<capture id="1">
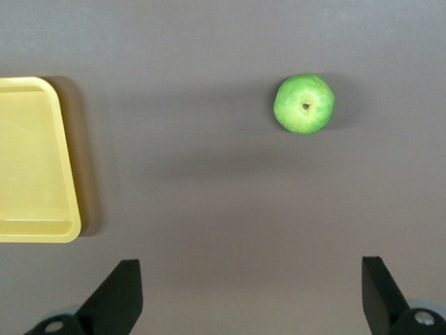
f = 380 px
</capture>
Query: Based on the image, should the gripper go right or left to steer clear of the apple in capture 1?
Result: left
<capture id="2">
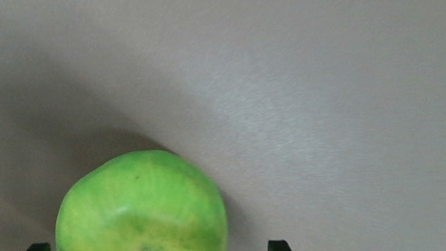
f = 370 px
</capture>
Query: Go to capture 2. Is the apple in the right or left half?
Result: left
